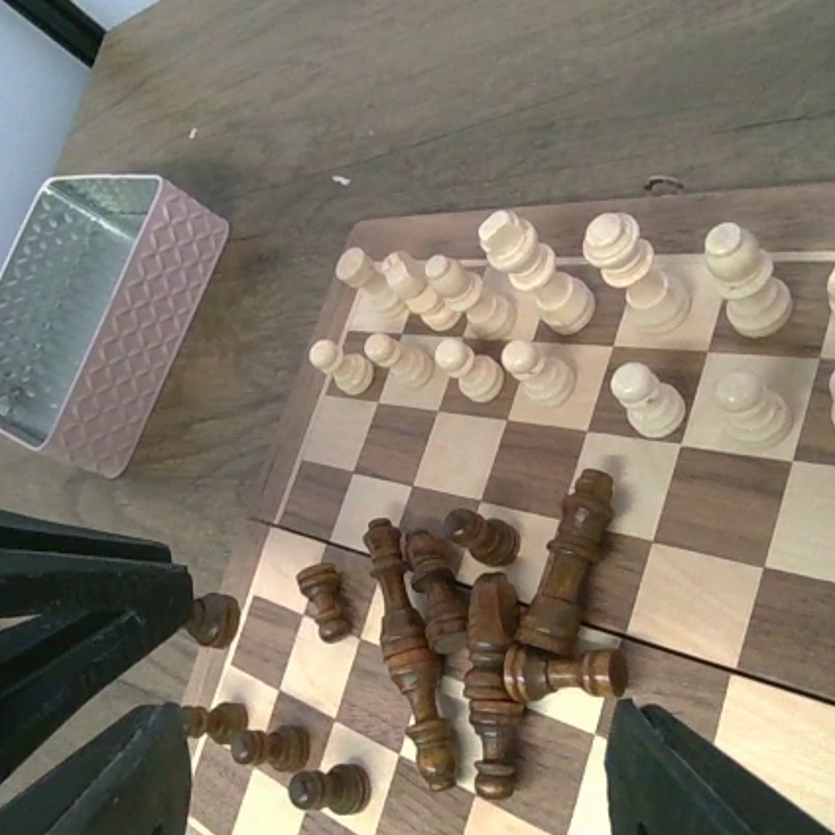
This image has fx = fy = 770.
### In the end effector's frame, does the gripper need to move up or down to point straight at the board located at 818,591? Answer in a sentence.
In the gripper's frame, pointing straight at the board located at 818,591 requires the gripper to move down.

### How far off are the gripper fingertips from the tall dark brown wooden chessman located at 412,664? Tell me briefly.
roughly 5.8 inches

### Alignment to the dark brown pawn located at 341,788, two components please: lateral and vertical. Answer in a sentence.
Move 0.7 inches left and 5.0 inches down to align with the dark brown pawn located at 341,788.

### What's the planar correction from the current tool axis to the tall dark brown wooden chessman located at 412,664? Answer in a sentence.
The sideways and vertical offset from the gripper's axis to the tall dark brown wooden chessman located at 412,664 is 0.2 inches right and 3.3 inches down.

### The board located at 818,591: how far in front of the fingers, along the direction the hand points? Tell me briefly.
3.5 inches or so.

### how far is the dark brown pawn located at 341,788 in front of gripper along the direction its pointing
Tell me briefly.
Around 4.3 inches to go.

